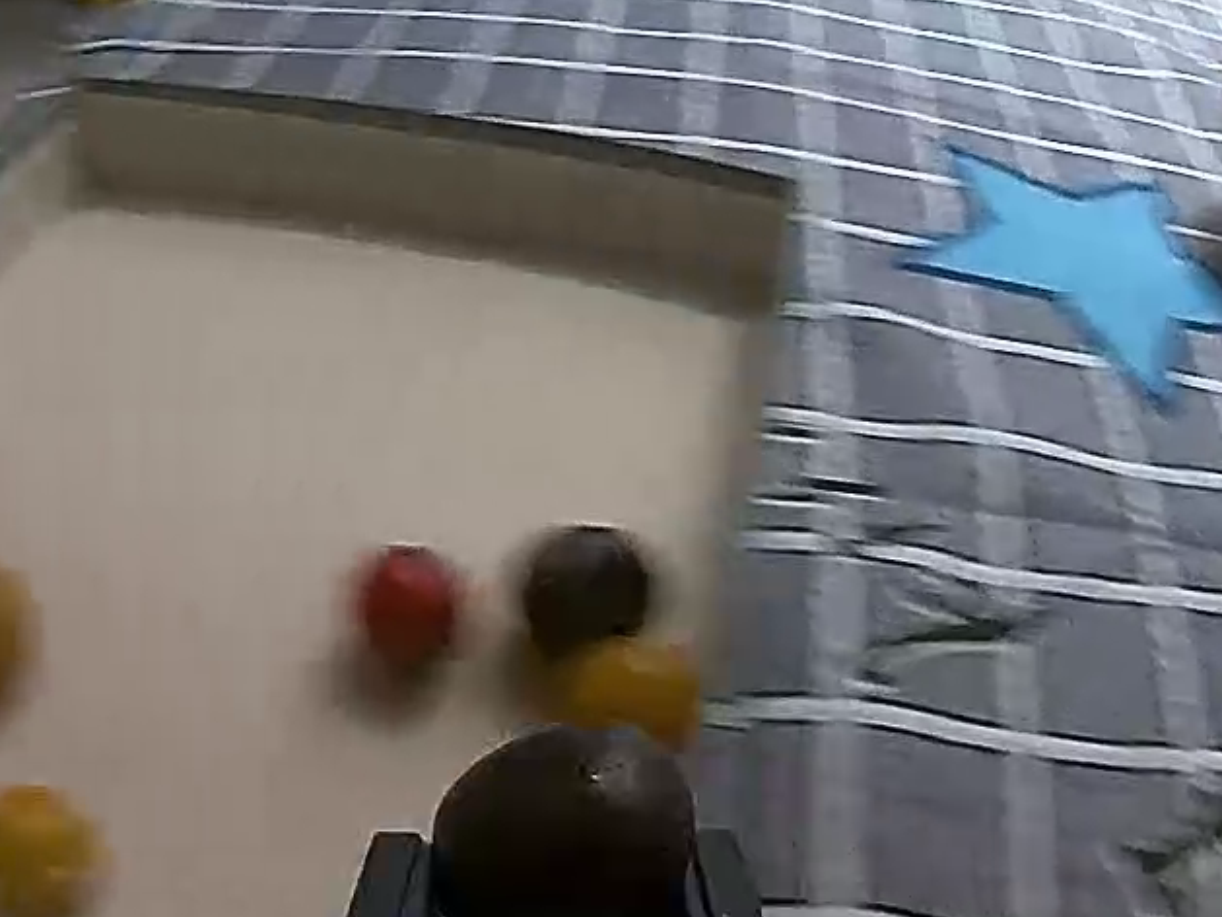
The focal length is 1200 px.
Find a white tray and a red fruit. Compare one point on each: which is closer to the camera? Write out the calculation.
White tray: pixel (236, 321), depth ≈ 28.7 cm
Red fruit: pixel (405, 597), depth ≈ 20.4 cm
Comparison: 20.4 < 28.7
Answer: red fruit
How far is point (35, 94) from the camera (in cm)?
36.8
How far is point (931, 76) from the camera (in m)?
0.411
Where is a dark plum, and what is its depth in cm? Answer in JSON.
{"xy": [566, 855], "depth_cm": 10.8}
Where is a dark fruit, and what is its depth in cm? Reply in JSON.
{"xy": [589, 587], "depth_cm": 20.6}
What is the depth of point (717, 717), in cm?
21.7
